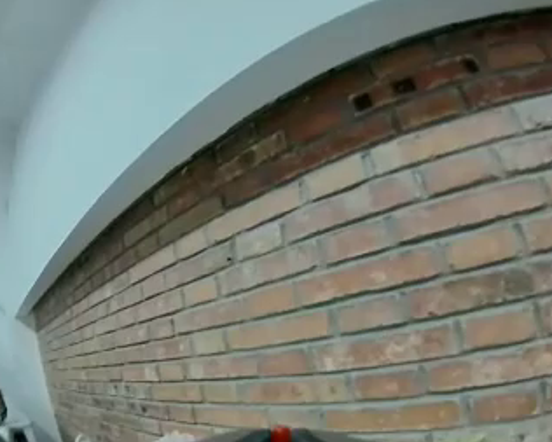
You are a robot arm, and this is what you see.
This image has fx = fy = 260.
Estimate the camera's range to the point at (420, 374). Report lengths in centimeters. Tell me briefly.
The point at (420, 374) has a depth from the camera of 31.8 centimetres.
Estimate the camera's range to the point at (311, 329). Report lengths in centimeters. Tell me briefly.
The point at (311, 329) has a depth from the camera of 42.2 centimetres.
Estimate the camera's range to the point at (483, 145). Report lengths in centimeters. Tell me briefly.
The point at (483, 145) has a depth from the camera of 34.8 centimetres.
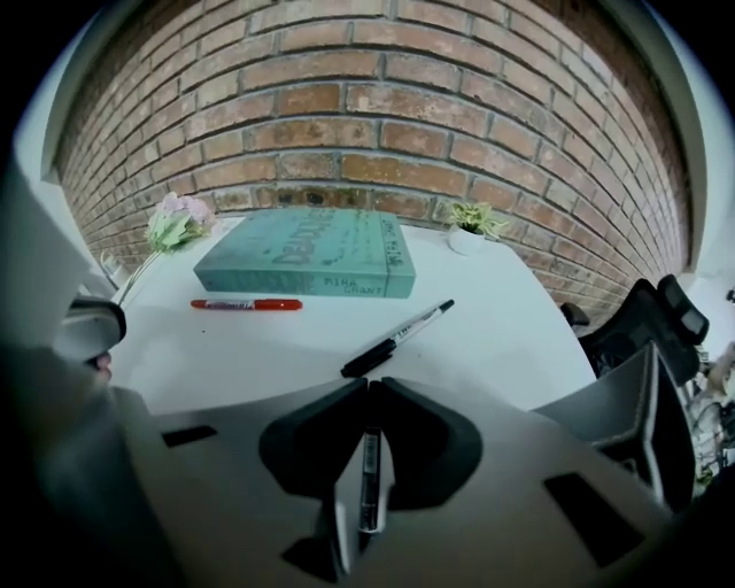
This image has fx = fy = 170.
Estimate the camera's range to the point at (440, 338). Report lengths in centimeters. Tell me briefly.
The point at (440, 338) has a depth from the camera of 16.0 centimetres.
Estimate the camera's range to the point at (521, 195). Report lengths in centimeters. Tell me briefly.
The point at (521, 195) has a depth from the camera of 26.9 centimetres.
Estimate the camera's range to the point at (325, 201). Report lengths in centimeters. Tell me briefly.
The point at (325, 201) has a depth from the camera of 31.1 centimetres.
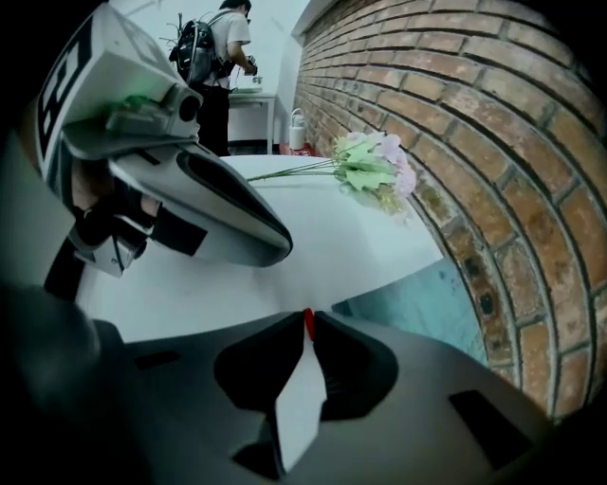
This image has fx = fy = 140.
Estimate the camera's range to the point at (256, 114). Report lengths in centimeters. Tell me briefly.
The point at (256, 114) has a depth from the camera of 128.2 centimetres.
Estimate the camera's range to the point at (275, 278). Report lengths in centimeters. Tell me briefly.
The point at (275, 278) has a depth from the camera of 13.3 centimetres.
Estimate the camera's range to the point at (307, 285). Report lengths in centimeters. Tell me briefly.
The point at (307, 285) has a depth from the camera of 13.4 centimetres.
